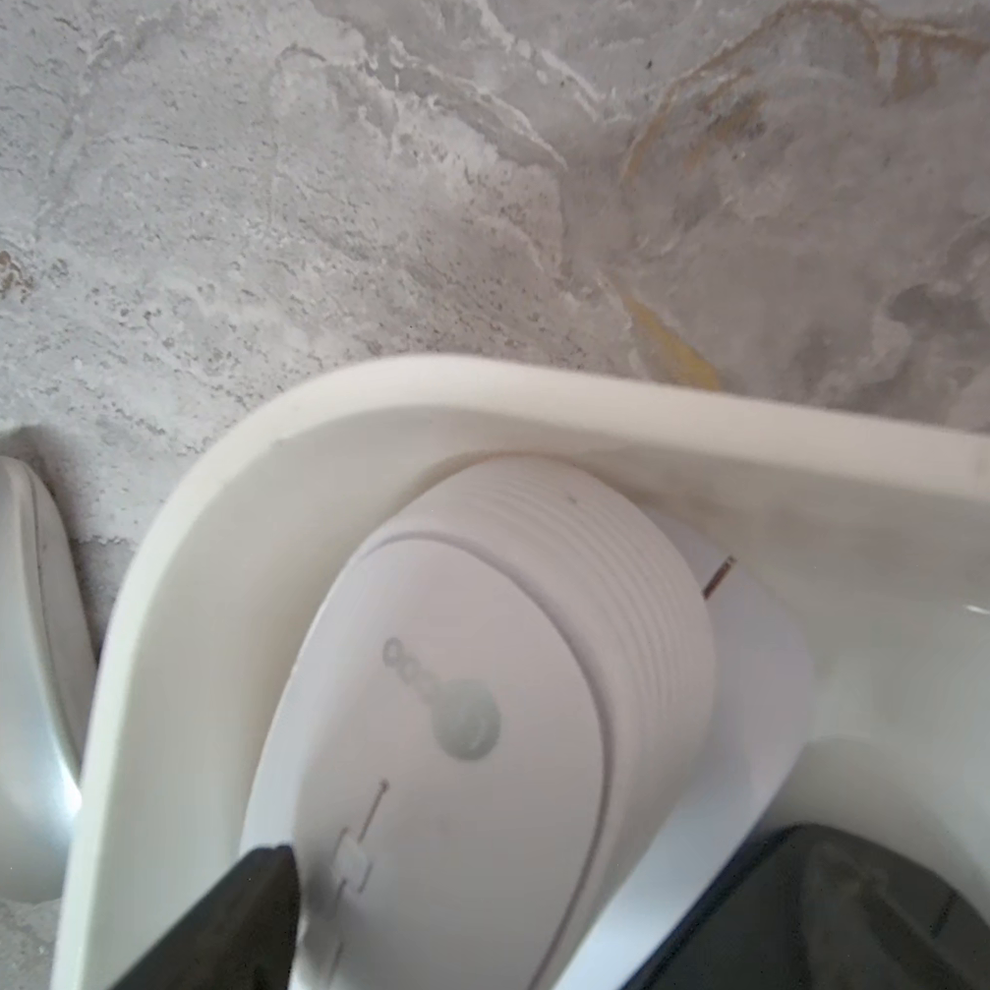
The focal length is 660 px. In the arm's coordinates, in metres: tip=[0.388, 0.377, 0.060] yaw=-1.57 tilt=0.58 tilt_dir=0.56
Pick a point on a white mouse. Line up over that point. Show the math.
White mouse: at (479, 741)
Spot straight below the gripper: (553, 881)
Gap right in the picture: about -0.006 m
Gap up in the picture: about 0.022 m
Picture right, in the arm's axes = (cos(yaw), sin(yaw)) = (cos(-1.57), sin(-1.57)) = (0.001, -1.000)
Picture up, in the arm's axes = (-sin(yaw), cos(yaw)) = (1.000, 0.001)
Move = gap right * picture right + gap up * picture up = -0.006 * (0.001, -1.000) + 0.022 * (1.000, 0.001) = (0.022, 0.006) m
Goal = tip + move = (0.388, 0.377) + (0.022, 0.006) = (0.410, 0.383) m
Distance to move = sqrt(0.022^2 + 0.006^2) = 0.023 m
Already lined up (within 0.02 m)? 0.023 >= 0.02, so no
